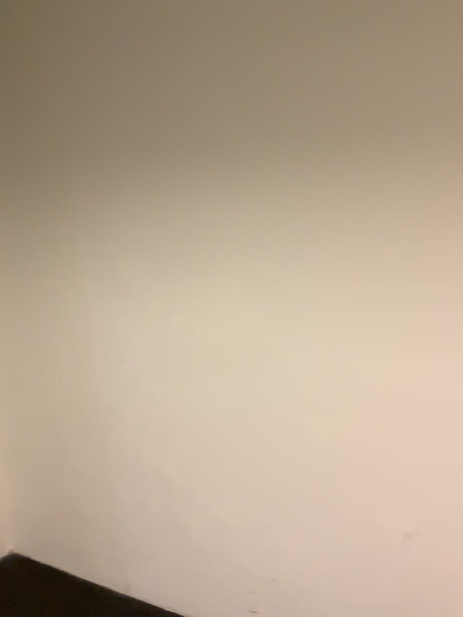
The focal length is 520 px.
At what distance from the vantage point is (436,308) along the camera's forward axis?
43.9 inches

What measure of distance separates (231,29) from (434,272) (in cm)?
69

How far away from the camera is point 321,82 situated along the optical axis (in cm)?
108

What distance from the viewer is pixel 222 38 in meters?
1.16

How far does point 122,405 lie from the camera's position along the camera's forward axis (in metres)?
1.60

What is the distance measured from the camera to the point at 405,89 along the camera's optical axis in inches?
40.2

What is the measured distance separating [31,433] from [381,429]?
124 cm

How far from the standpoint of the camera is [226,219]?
1268mm

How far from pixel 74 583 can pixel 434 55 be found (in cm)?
203

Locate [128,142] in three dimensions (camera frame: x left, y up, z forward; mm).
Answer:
(263, 410, 1324)

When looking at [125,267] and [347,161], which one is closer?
[347,161]

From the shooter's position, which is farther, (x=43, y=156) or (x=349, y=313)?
(x=43, y=156)

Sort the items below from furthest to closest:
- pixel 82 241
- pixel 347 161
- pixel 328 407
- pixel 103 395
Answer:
pixel 103 395
pixel 82 241
pixel 328 407
pixel 347 161

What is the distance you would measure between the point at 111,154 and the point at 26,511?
141cm

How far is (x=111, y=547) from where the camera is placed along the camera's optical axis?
1.81m

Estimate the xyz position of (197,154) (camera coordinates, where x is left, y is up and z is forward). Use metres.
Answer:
(0.08, 0.36, 1.25)

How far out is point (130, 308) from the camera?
148 centimetres

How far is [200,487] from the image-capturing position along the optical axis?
1556mm

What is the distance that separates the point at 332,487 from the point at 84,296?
0.89 metres

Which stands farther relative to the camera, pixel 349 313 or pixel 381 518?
pixel 381 518

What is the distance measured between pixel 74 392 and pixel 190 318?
0.55m

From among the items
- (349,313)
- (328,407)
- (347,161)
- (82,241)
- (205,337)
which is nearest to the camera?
(347,161)

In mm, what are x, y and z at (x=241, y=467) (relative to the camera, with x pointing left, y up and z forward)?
(-30, -472, 1468)
